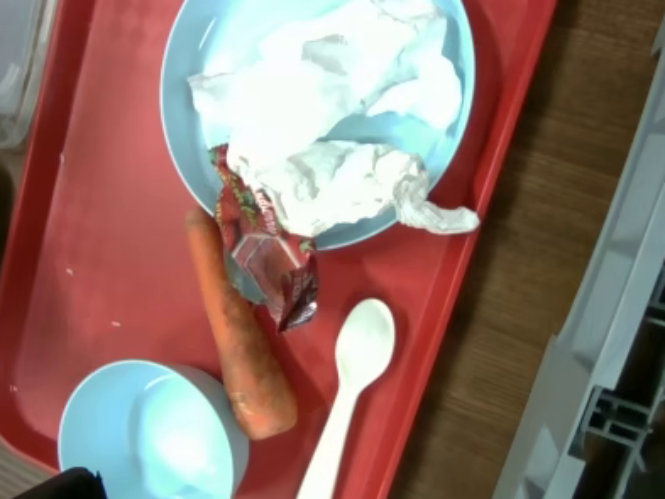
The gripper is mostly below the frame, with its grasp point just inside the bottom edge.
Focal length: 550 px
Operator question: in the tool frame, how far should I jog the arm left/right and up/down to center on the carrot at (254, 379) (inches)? left: 2.4 in, down: 4.0 in
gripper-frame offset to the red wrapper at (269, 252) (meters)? left: 0.051 m, down: 0.034 m, forward: 0.216 m
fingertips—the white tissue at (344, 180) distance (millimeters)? 213 mm
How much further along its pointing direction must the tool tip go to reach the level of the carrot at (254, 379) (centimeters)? 19.1 cm
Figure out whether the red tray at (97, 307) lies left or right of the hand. left
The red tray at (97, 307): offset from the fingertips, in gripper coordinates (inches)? left: 7.2 in, down: 3.6 in, forward: 10.5 in
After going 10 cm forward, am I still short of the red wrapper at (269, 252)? yep
